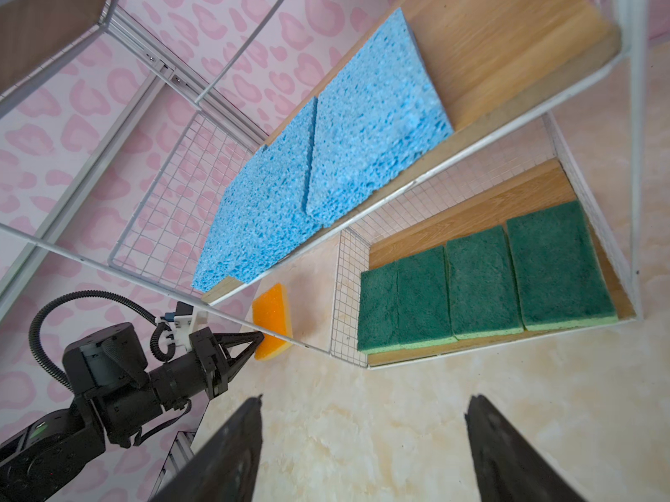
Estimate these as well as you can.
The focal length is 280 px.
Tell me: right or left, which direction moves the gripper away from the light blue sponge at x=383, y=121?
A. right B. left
B

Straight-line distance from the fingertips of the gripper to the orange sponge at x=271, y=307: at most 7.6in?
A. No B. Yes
A

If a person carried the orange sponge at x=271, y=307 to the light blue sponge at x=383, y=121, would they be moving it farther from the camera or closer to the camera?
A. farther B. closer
B

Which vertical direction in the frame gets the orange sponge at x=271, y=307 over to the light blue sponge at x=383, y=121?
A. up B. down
A

